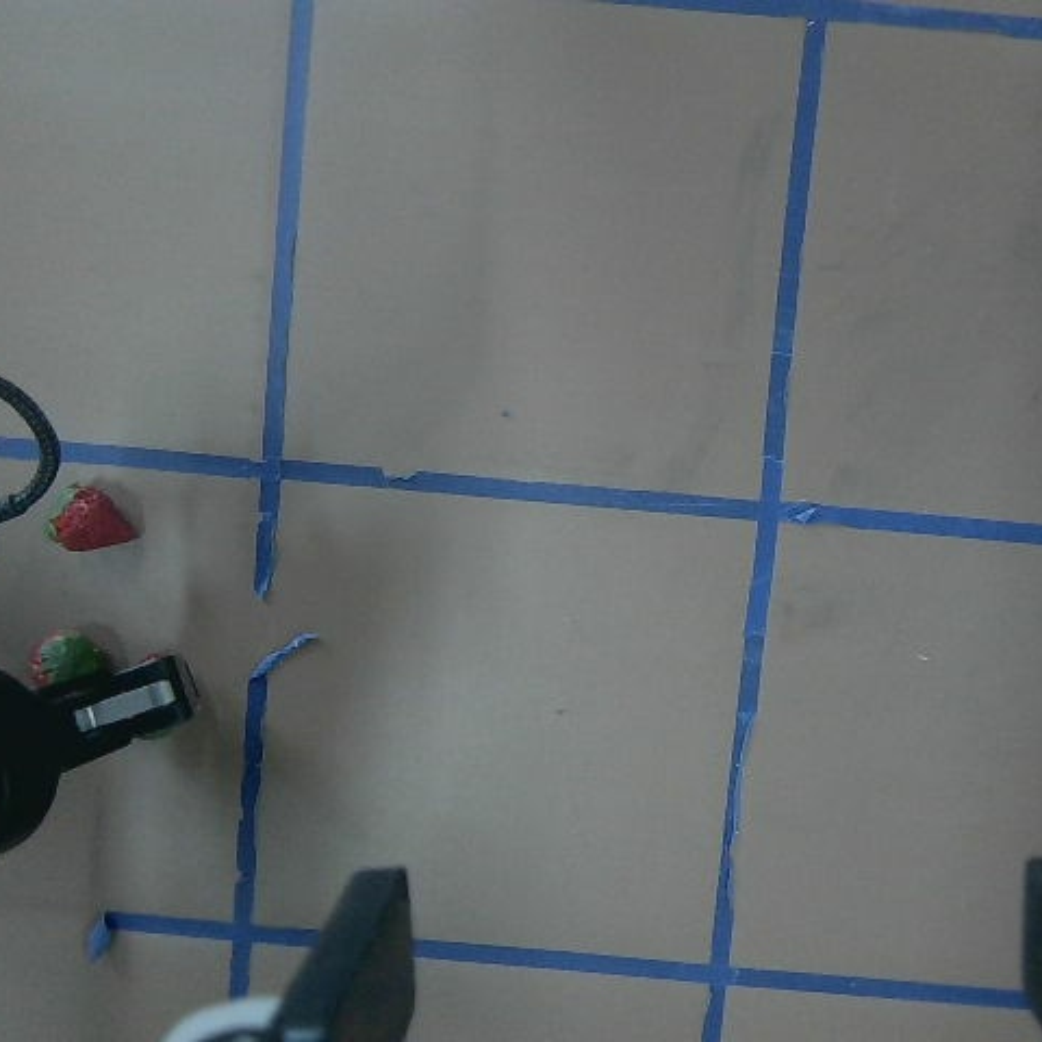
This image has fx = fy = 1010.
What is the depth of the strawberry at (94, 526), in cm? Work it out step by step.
Actual size ≈ 2.7 cm
Edges: (83, 550), (109, 497)
Apparent size = √((109 - 83)² + (550 - 497)²) = 59 px
Depth = focal length · actual size / apparent size = 1010 · 2.7 / 59 = 46.2 cm
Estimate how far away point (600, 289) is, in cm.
48.2
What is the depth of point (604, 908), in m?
0.509
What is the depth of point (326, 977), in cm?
11.6
